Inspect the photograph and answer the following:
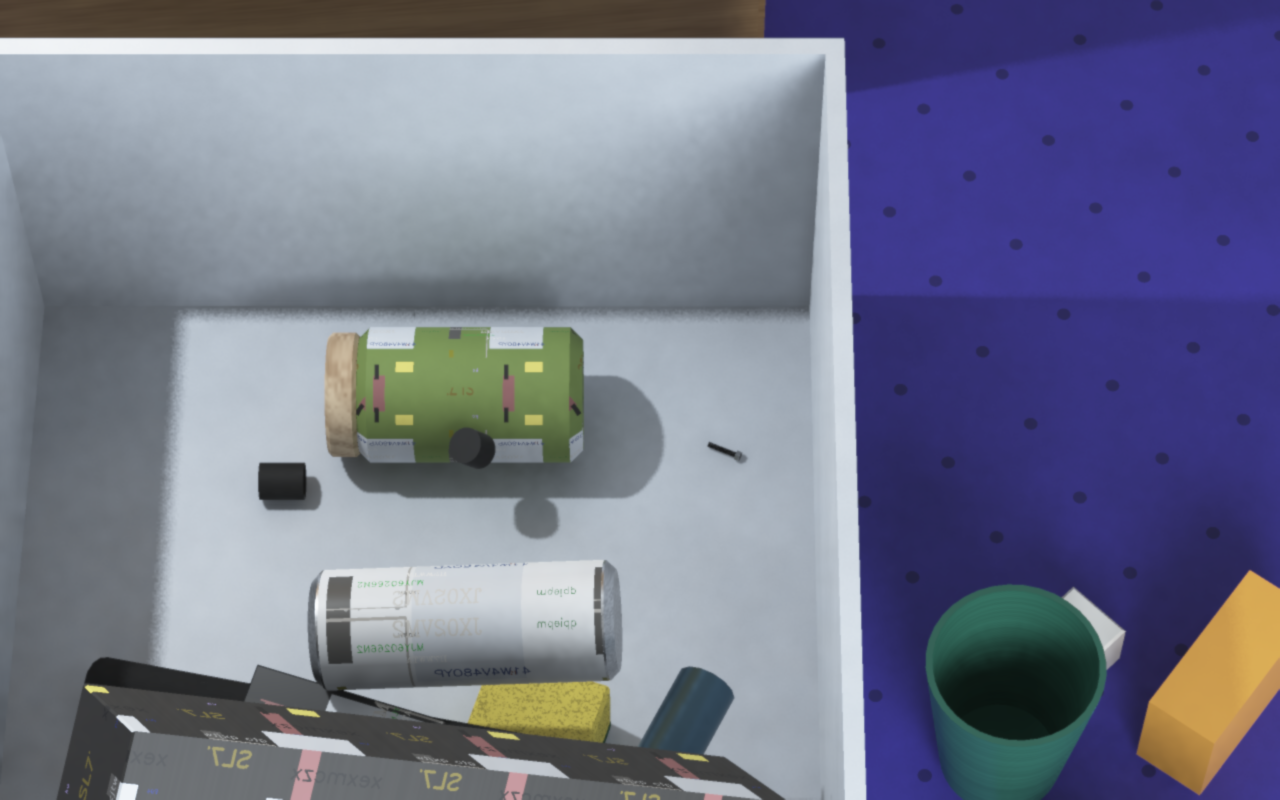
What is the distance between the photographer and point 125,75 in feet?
5.935

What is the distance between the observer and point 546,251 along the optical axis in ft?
6.354

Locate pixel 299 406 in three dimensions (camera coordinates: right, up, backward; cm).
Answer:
(-16.8, -0.3, -195.2)

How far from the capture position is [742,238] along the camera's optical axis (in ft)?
6.320

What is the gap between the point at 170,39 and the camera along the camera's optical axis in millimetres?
1798

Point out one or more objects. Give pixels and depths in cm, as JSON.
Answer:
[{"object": "jar", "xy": [454, 390], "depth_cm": 188.4}, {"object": "cup", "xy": [1011, 690], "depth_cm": 185.6}]

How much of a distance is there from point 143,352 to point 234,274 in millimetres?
61

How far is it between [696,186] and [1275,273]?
314 mm

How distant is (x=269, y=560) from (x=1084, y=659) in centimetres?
39.8

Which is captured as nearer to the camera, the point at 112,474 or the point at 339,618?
the point at 339,618

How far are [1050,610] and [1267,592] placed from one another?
0.113 metres

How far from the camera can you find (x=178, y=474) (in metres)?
1.933

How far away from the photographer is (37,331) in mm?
1959

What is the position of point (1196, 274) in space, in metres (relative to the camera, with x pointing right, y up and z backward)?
(0.280, 0.063, -1.992)

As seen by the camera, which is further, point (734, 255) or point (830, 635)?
point (734, 255)

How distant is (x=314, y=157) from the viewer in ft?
6.124

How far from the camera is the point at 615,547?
1.911 m
